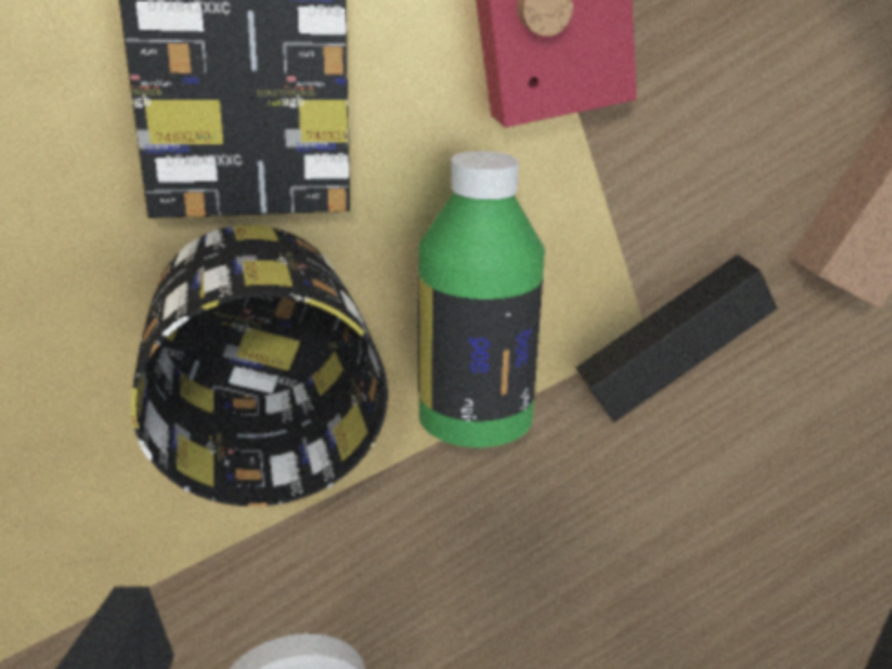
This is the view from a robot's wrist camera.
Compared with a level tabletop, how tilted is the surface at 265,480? 89 degrees
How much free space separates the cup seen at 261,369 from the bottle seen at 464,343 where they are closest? 2.8 cm
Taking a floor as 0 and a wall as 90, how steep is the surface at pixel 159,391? 86 degrees
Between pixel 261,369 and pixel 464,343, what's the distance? 10.6 cm
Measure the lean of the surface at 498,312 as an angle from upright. 89 degrees
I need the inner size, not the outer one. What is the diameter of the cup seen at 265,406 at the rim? 9.5 cm
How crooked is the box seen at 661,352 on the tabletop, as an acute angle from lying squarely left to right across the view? 33 degrees
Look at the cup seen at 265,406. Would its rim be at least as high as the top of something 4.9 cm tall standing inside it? Yes
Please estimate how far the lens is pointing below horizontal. 60 degrees
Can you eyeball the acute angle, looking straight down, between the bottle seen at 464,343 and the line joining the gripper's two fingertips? 88 degrees
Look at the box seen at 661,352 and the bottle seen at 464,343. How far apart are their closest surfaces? 3.6 cm
